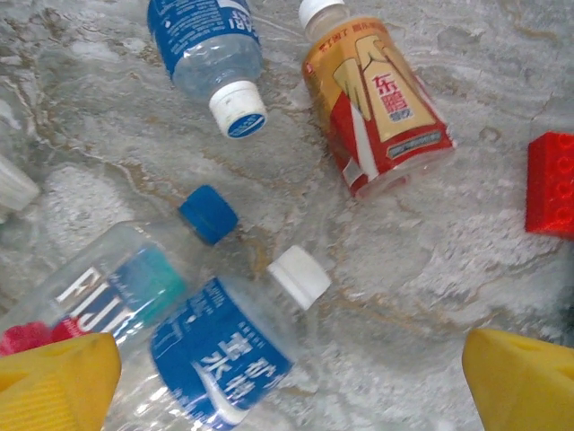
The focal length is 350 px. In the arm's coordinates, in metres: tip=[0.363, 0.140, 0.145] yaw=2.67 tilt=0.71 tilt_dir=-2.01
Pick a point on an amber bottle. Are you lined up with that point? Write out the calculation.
Amber bottle: pixel (377, 108)
Going straight down, the gripper lands at: (299, 328)
Error right in the image ≈ 0.045 m
Error up in the image ≈ 0.112 m
Image right, in the arm's axes = (cos(yaw), sin(yaw)) = (cos(2.67), sin(2.67)) = (-0.891, 0.454)
Image up, in the arm's axes = (-sin(yaw), cos(yaw)) = (-0.454, -0.891)
Move = error right × image right + error up × image up = 0.045 × (-0.891, 0.454) + 0.112 × (-0.454, -0.891) = (-0.091, -0.079) m
Goal = tip + move = (0.363, 0.140) + (-0.091, -0.079) = (0.272, 0.061) m
Distance to move = √((-0.091)² + (-0.079)²) = 0.121 m
Lined up (within 0.02 m)? 0.121 ≥ 0.02, so no
